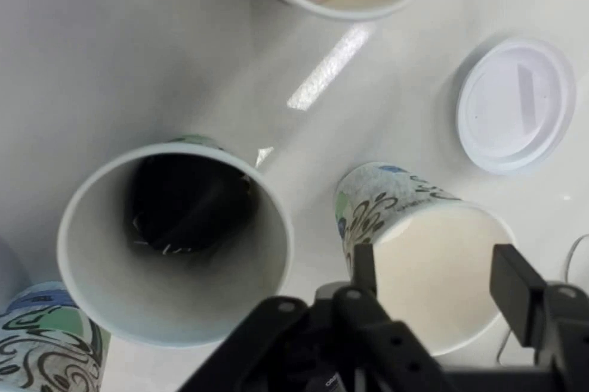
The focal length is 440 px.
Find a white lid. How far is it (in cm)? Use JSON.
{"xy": [514, 106], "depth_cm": 31.4}
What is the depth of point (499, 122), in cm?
31.6
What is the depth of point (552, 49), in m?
0.305
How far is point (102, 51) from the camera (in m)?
0.236
